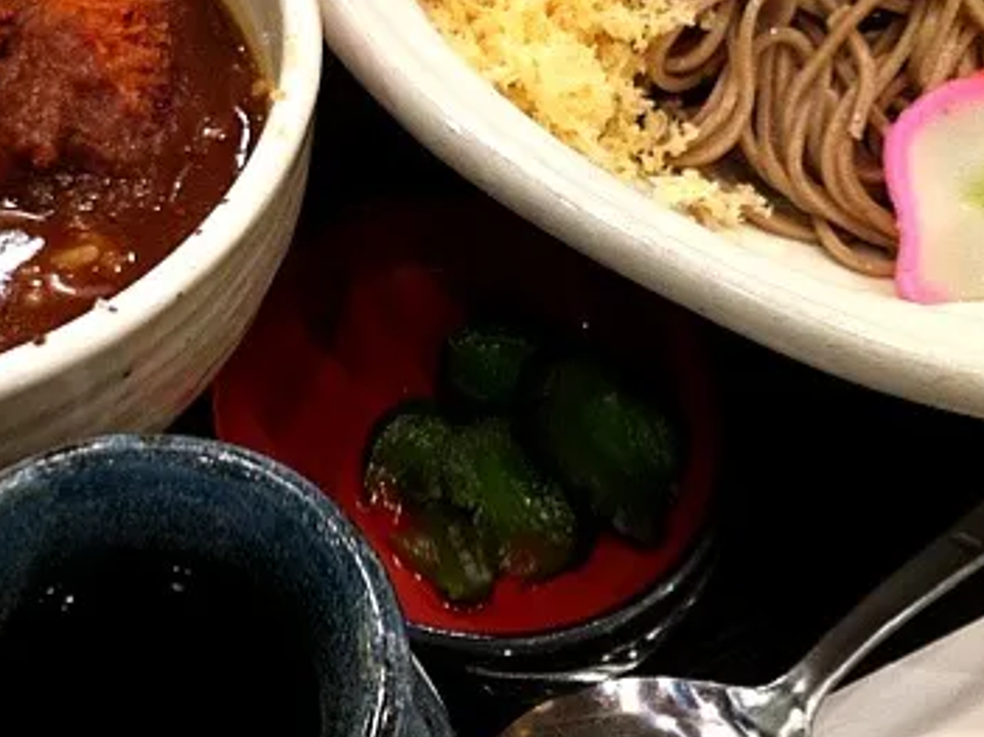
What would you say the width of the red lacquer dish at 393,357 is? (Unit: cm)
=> 8.3 cm or so.
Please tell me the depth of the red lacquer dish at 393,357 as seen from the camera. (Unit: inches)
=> About 16.7 in from the camera.
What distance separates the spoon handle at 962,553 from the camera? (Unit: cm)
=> About 39.0 cm.
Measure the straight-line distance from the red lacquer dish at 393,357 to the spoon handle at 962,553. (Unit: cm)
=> The distance is about 10.0 cm.
